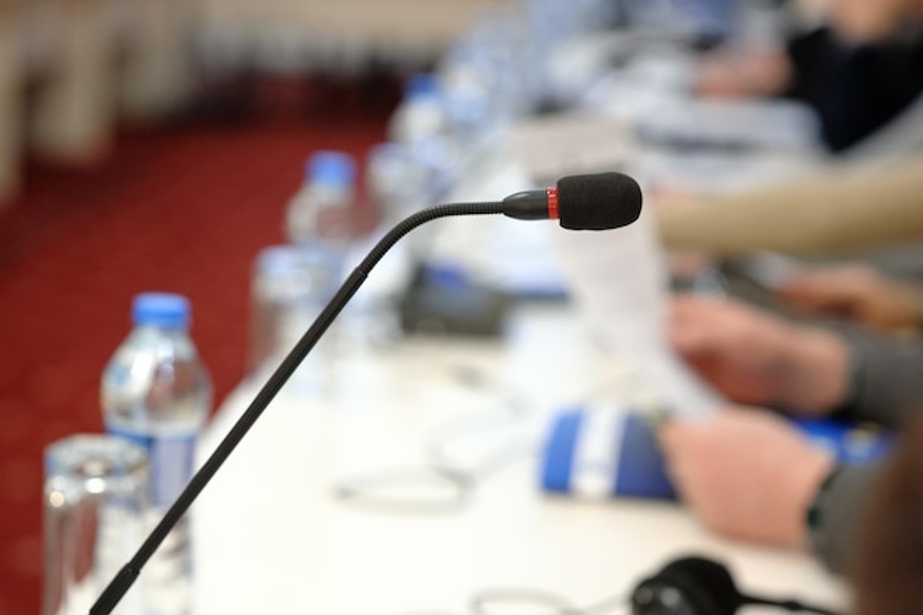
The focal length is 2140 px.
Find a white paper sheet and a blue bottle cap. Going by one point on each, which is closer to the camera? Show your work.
White paper sheet: pixel (633, 308), depth ≈ 151.7 cm
Blue bottle cap: pixel (161, 310), depth ≈ 132.8 cm
Compare the depths: 132.8 < 151.7
Answer: blue bottle cap
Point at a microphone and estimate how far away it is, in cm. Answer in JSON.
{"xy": [581, 202], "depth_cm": 98.6}
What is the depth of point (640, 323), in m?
1.52
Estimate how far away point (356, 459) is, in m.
1.50
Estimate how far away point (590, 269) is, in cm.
150.1
